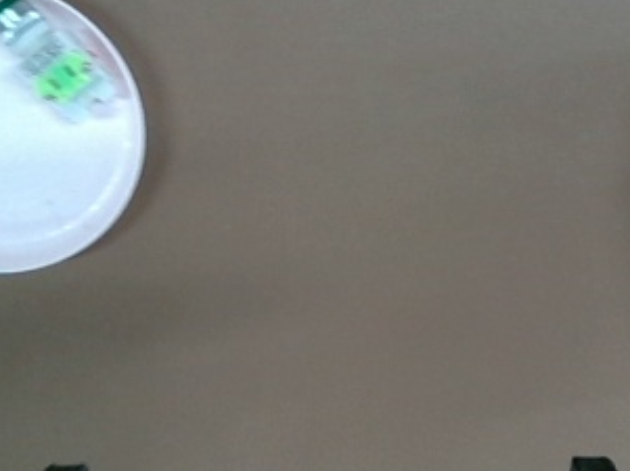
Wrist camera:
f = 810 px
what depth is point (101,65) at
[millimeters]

Somewhere near 504 mm.

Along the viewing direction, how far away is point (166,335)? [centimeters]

About 57.6 cm.

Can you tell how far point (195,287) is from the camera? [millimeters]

Depth: 567 mm.

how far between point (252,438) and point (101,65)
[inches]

I'd say 11.1 in.

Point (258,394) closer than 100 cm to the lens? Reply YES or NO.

YES

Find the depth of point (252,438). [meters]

Roughly 0.603 m.

